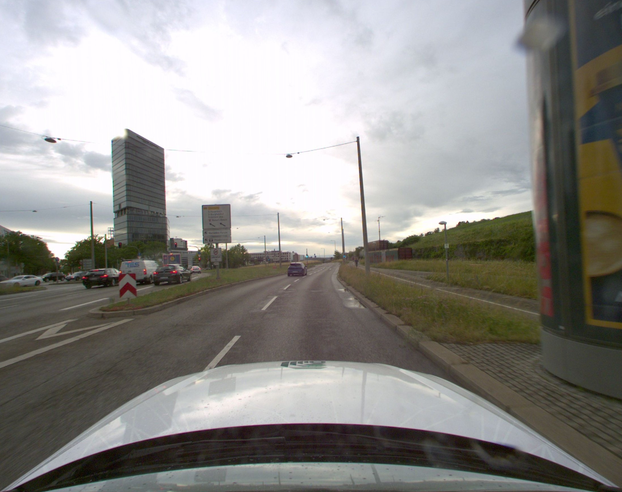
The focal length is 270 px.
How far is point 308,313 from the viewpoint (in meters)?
7.42

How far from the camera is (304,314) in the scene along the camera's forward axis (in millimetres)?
7228

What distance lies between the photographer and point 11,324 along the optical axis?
21.1ft

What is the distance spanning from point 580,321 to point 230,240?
19.3 m

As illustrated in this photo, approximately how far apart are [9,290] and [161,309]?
74.2 ft

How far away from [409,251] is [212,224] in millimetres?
40107

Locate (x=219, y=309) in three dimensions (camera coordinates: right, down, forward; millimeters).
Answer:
(-2764, 1890, 8030)

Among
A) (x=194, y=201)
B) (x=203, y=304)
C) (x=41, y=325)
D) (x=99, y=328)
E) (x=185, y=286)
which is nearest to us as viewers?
(x=99, y=328)

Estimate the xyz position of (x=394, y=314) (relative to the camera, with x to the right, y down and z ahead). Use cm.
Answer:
(198, 162, 662)

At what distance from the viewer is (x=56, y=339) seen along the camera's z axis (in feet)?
16.5

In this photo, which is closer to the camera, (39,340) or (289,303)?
(39,340)

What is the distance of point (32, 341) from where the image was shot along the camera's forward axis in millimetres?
4940

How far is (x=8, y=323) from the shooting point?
21.9ft

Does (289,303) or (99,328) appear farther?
(289,303)

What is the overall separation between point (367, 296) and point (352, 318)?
3042 millimetres

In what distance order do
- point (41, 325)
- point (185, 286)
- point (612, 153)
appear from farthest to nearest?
point (185, 286) → point (41, 325) → point (612, 153)

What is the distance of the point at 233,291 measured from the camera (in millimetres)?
13154

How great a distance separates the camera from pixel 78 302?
10.2 meters

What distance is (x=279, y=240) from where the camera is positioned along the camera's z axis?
5863 cm

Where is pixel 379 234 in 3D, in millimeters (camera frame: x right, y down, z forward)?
(16421, -2771, 67566)

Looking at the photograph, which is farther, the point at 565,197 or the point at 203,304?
the point at 203,304

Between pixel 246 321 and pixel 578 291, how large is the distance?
583 cm

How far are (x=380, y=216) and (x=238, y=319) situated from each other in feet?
211
